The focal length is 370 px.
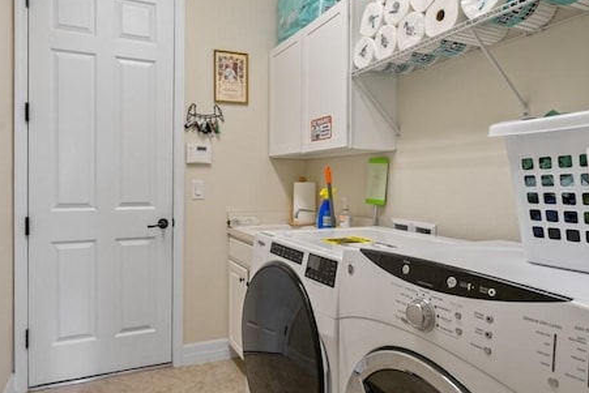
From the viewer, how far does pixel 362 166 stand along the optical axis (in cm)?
221

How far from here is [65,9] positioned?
6.46 feet

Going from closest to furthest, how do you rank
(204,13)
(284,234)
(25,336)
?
(284,234), (25,336), (204,13)

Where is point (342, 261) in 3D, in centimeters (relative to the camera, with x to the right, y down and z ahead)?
(13, 18, 108)

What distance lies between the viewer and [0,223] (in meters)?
1.64

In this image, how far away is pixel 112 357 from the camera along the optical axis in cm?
215

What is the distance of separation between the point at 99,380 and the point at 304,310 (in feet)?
5.32

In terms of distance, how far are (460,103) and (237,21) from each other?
61.7 inches

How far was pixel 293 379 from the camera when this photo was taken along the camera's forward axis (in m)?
1.24

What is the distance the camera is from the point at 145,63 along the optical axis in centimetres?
217

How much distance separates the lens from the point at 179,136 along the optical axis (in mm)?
2268

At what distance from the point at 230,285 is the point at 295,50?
154 centimetres

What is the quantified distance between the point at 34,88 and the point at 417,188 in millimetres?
2092

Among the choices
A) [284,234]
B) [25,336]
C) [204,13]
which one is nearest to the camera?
[284,234]

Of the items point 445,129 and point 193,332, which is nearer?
point 445,129

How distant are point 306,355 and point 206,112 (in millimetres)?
1693

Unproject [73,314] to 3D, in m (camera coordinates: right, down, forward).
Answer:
(-1.27, 0.67, 2.05)

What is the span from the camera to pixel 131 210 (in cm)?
217

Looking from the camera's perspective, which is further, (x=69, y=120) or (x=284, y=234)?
(x=69, y=120)

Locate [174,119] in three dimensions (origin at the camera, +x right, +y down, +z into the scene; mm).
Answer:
(-759, -486, 2259)

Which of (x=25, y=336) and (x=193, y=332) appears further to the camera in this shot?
(x=193, y=332)

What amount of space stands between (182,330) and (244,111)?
1.48 meters

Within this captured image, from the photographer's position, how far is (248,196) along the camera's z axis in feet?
8.27
